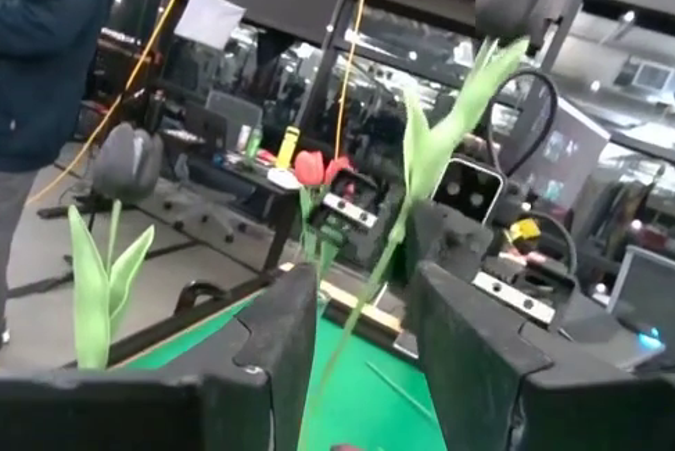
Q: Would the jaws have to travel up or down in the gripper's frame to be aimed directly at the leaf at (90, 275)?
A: down
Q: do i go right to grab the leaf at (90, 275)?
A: No.
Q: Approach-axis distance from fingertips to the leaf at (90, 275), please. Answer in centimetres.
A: 11
